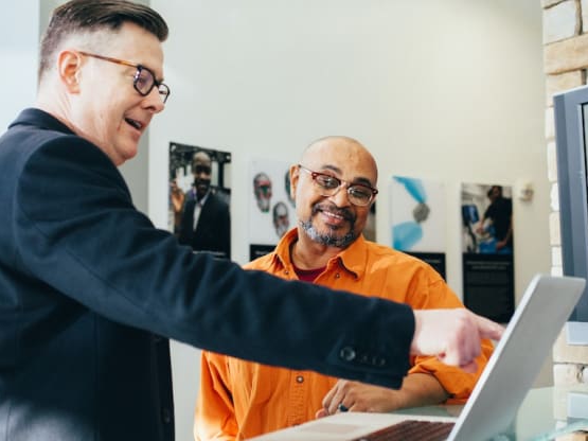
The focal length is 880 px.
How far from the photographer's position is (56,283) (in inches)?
47.2

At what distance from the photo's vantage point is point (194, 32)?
468 centimetres

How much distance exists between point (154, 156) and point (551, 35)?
2.07 metres

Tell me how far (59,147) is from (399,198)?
4.54m

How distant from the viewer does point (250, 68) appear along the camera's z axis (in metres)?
4.96

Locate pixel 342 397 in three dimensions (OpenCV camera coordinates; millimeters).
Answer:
(109, 397, 1991)

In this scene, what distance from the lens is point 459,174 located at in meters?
6.13

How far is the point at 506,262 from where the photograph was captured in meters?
6.31

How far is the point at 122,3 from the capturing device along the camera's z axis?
5.15 ft

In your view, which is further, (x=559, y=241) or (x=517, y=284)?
(x=517, y=284)

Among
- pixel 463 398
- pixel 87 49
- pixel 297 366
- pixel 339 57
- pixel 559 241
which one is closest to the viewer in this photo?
pixel 297 366

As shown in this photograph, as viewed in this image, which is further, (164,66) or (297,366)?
(164,66)

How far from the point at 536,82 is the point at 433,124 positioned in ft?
4.10

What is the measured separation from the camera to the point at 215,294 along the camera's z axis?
113cm

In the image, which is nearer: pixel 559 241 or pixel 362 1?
pixel 559 241

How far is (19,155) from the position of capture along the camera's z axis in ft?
4.12

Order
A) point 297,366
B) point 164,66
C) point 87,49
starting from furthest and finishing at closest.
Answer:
point 164,66, point 87,49, point 297,366

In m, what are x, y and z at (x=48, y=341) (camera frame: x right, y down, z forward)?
(-0.37, 0.18, 1.30)

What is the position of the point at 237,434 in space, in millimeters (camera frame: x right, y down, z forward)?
(-154, 584, 2408)

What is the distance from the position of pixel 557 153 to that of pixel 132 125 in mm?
1813

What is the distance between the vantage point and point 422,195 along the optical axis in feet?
19.1

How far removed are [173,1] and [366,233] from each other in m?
1.82

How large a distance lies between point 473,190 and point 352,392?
172 inches
